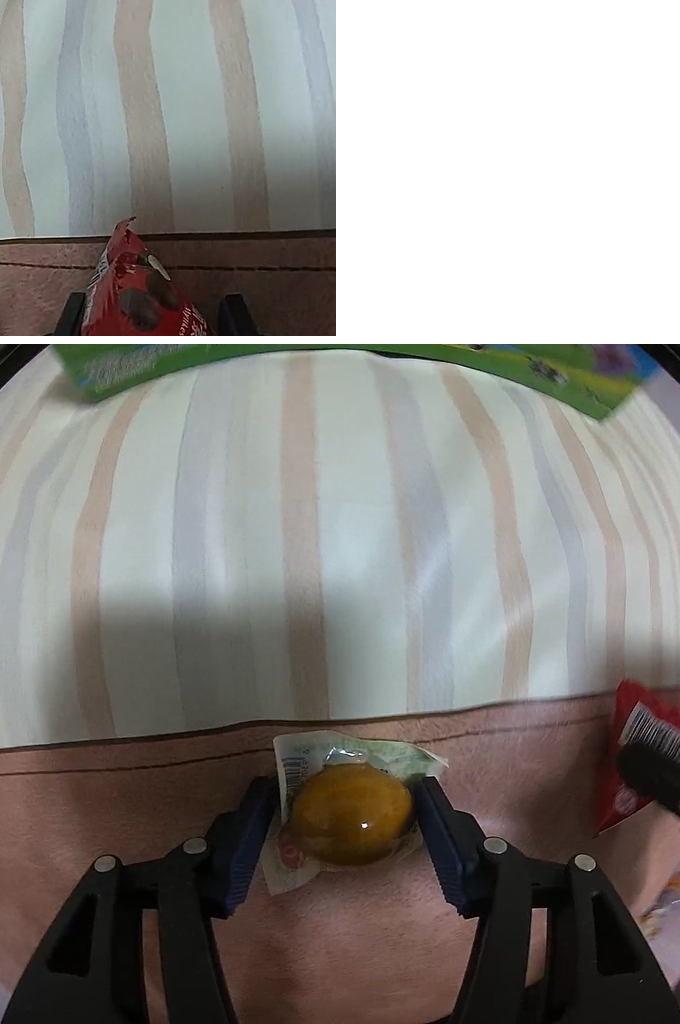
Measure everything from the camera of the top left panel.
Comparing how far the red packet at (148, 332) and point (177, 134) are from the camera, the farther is point (177, 134).
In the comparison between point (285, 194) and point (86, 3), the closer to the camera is point (285, 194).
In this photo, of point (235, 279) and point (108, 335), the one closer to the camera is point (108, 335).
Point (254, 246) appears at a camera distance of 11.7 cm.
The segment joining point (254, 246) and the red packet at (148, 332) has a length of 4.4 cm.
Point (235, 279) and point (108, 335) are 4.6 cm apart.
